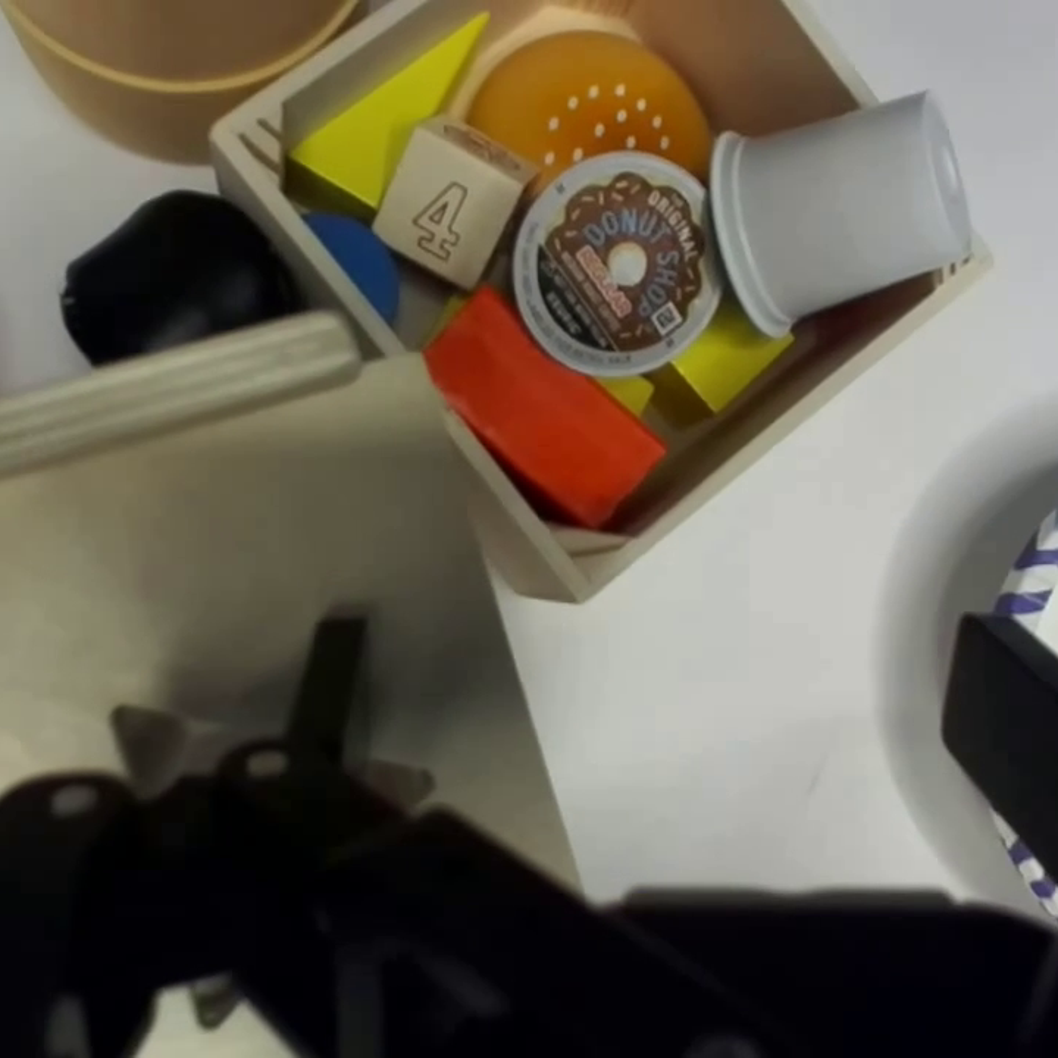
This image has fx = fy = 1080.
<question>Across, is the lid at (616,259) bigger than 1 inch?
A) Yes
B) No</question>
<answer>A)</answer>
